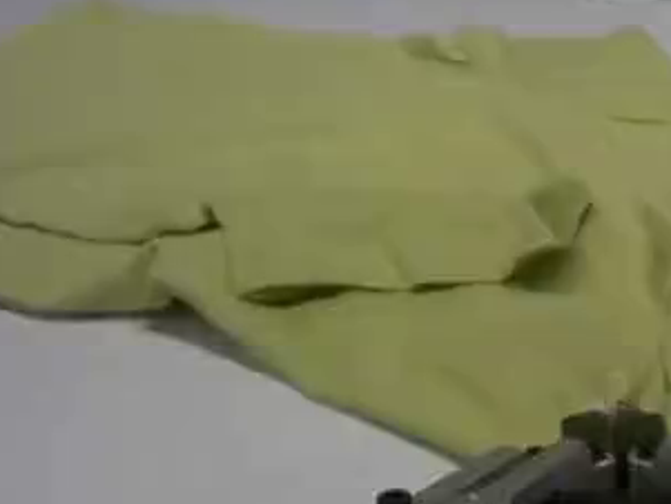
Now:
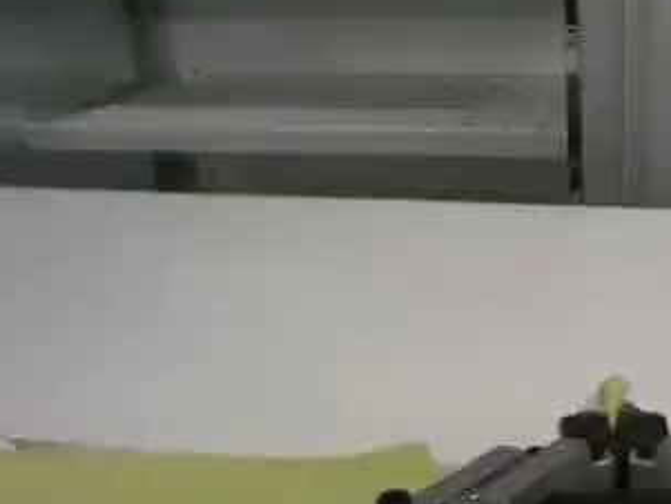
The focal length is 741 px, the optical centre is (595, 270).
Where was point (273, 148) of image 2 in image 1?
out of view
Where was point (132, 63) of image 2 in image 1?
out of view
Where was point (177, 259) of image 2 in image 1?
[223, 2]
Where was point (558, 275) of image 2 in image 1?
[547, 37]
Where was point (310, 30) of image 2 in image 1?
out of view
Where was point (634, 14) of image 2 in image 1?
out of view
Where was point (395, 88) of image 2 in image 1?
out of view
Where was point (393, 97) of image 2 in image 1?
out of view
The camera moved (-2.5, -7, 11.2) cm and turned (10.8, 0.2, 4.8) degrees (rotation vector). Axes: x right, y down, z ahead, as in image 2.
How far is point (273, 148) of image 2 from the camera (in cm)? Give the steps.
In image 1: out of view, so can't triangulate
Estimated depth ≈ 110.3 cm
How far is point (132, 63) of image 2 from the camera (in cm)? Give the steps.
In image 1: out of view, so can't triangulate
Estimated depth ≈ 142.3 cm
